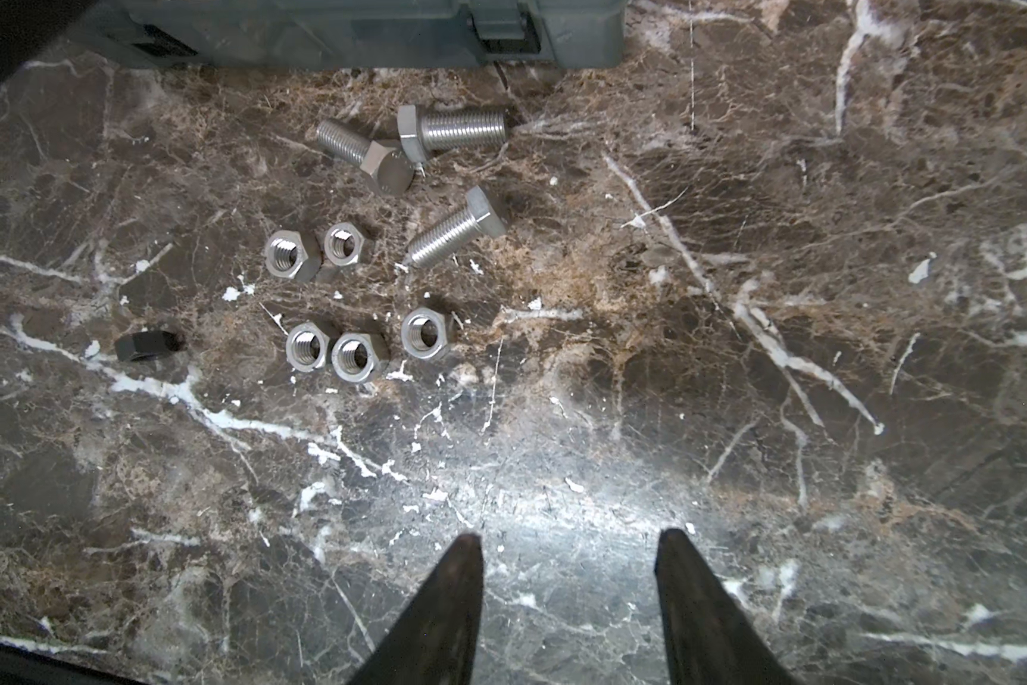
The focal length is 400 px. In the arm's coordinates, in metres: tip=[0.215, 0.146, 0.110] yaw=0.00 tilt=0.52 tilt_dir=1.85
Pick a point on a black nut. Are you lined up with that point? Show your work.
Black nut: at (152, 343)
Spot straight below the gripper: (605, 444)
Error right in the image ≈ -0.247 m
Error up in the image ≈ 0.045 m
Image right, in the arm's axes = (cos(yaw), sin(yaw)) = (cos(0.00), sin(0.00)) = (1.000, 0.000)
Image up, in the arm's axes = (-sin(yaw), cos(yaw)) = (0.000, 1.000)
Move = error right × image right + error up × image up = -0.247 × (1.000, 0.000) + 0.045 × (0.000, 1.000) = (-0.247, 0.045) m
Target = tip + move = (0.215, 0.146) + (-0.247, 0.045) = (-0.032, 0.191) m
Length of the move = √((-0.247)² + 0.045²) = 0.251 m
Lined up (within 0.02 m)? 0.251 ≥ 0.02, so no
